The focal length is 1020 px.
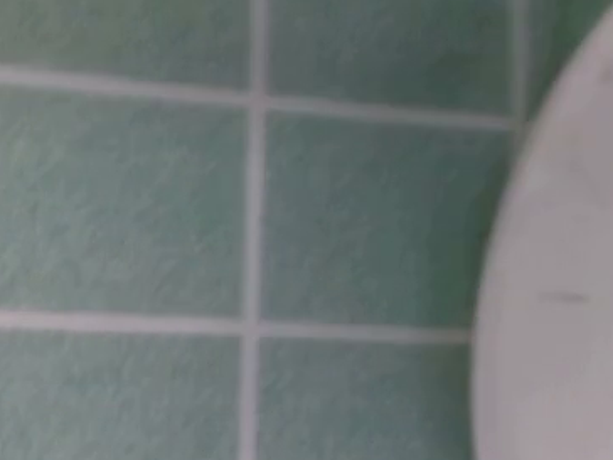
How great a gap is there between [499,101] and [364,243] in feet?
0.112

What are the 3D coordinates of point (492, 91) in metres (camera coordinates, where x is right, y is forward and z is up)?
(0.032, 0.175, 0.024)

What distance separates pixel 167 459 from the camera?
6.42 inches

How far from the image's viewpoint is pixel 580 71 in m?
0.174

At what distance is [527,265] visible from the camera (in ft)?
0.548

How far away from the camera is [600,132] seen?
168mm

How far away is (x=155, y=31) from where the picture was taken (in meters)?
0.166

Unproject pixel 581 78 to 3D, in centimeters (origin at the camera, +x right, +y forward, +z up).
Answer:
(4.7, 17.3, 2.6)

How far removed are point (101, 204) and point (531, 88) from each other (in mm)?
75

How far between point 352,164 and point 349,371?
34 millimetres

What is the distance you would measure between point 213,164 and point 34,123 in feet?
0.090

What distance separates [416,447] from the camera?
169 millimetres

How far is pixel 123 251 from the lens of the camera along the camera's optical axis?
16.3 centimetres

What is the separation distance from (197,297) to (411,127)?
0.149 feet

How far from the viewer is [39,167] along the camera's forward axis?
0.162m

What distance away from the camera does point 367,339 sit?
16.9 centimetres

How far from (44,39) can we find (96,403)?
57mm

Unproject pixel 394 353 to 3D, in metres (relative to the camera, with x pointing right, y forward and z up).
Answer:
(0.015, 0.169, -0.021)
